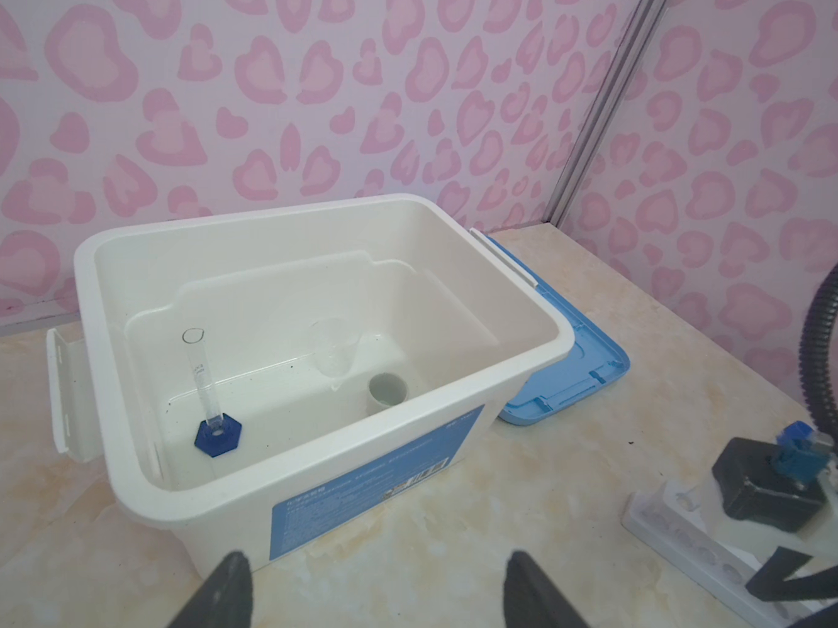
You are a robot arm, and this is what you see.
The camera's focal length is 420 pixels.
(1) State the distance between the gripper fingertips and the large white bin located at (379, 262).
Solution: It measures 402 mm.
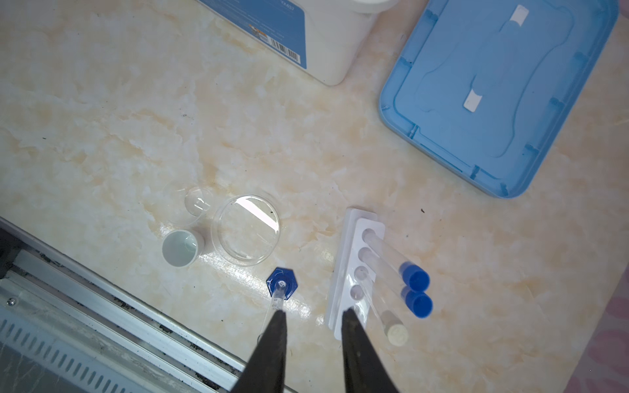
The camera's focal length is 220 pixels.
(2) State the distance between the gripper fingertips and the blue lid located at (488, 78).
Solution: It measures 401 mm.
